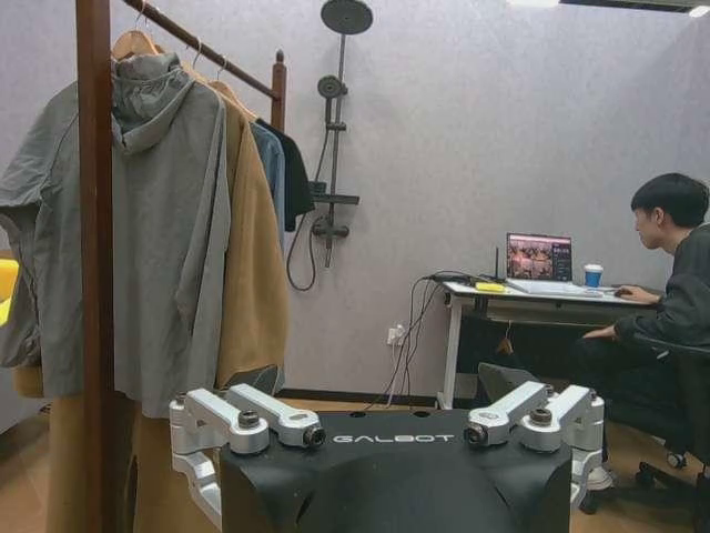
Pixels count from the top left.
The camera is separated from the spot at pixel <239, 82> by 2.20 m.
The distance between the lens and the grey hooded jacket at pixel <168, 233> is 0.81 m.
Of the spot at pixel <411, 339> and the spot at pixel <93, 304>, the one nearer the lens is the spot at pixel <93, 304>.
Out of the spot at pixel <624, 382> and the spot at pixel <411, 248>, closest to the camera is the spot at pixel <624, 382>.
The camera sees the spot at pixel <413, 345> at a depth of 2.37 m.
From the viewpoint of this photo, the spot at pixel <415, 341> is 2.36 m away.
